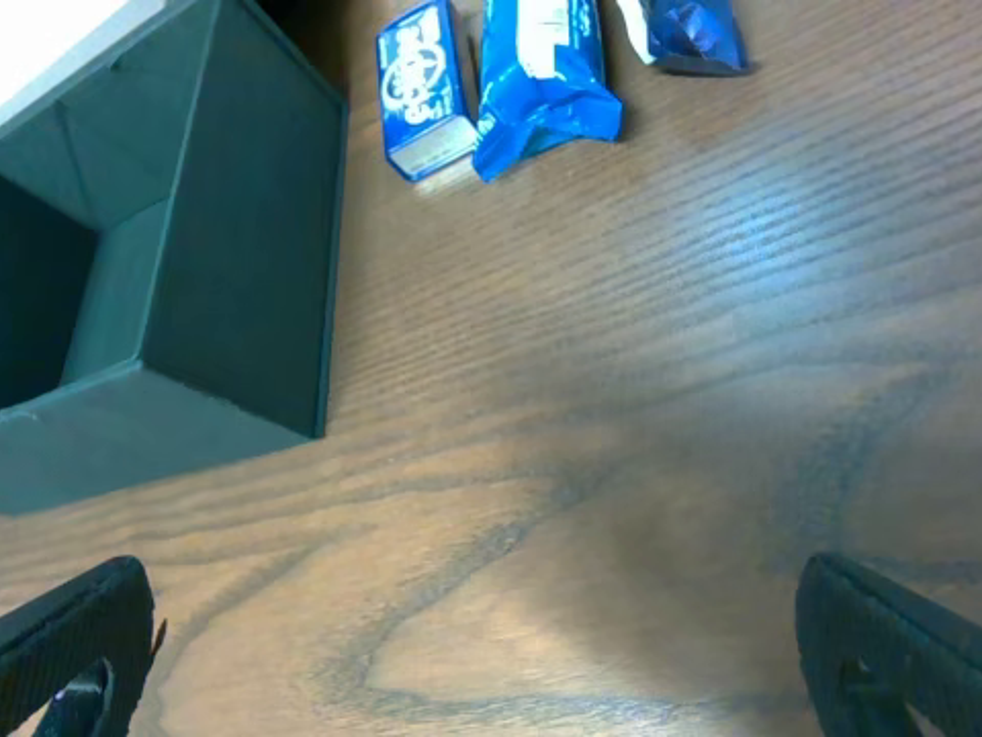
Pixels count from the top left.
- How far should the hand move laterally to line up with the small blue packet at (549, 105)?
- I'd say 2.8 centimetres right.
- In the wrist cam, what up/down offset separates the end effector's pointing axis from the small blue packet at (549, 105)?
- That's 5.8 centimetres up, gripper frame.
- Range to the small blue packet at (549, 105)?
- Depth: 22.6 centimetres.
